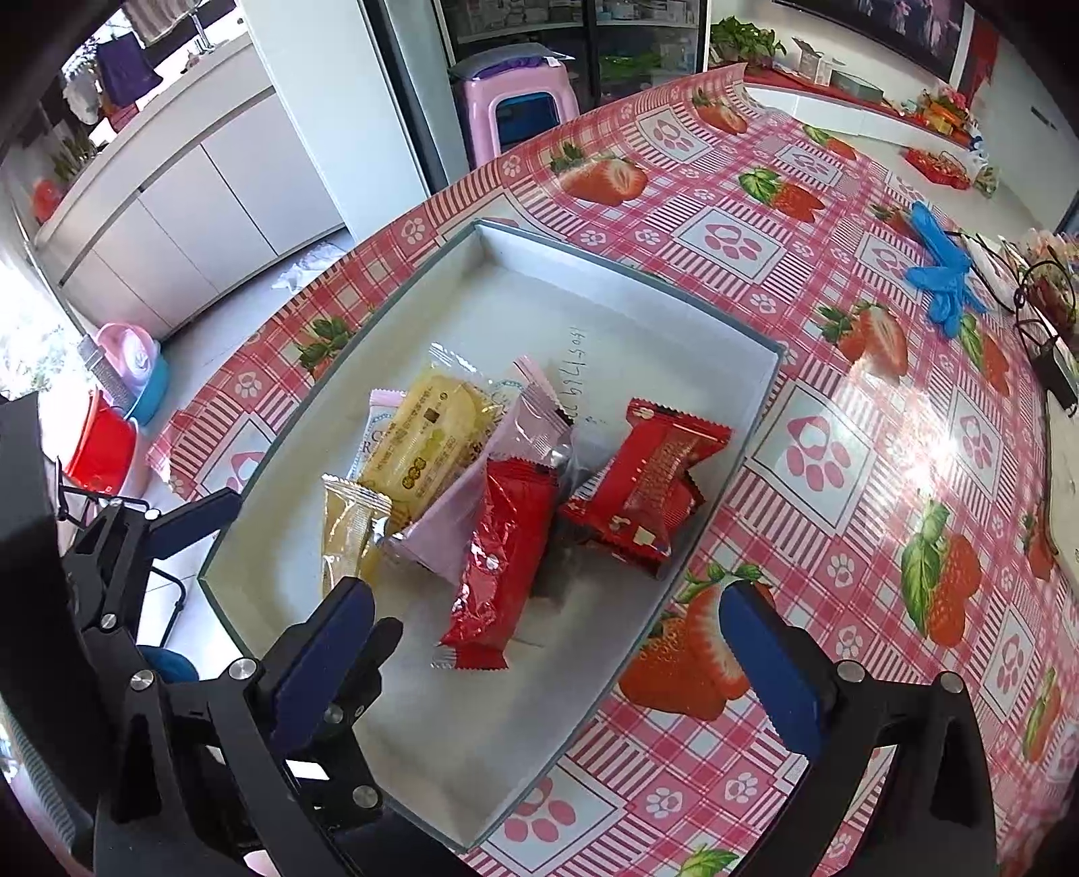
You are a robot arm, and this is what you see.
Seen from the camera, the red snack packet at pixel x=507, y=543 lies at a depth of 15.9 centimeters.
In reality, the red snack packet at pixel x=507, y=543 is 2.8 centimeters wide.
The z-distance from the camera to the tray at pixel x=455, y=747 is 16.3 centimeters.
